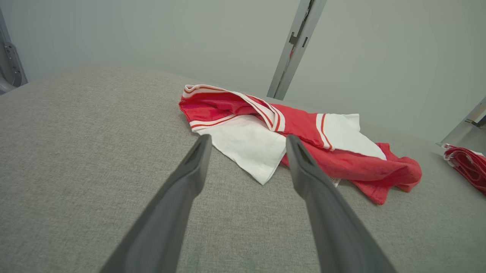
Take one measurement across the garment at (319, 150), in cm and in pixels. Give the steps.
Physical size ≈ 31.9 cm
Endpoints: (190, 126), (420, 170)
Apparent size = √((420 - 190)² + (170 - 126)²) = 234 px
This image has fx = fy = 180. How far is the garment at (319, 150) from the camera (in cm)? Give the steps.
Depth = focal length · physical size / apparent size = 180 · 31.9 / 234 = 24.5 cm
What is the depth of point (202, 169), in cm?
8.7
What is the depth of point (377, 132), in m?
0.467
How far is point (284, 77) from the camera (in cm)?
73.9
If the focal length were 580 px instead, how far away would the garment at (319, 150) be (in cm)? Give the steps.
Depth = focal length · physical size / apparent size = 580 · 31.9 / 234 = 79.1 cm
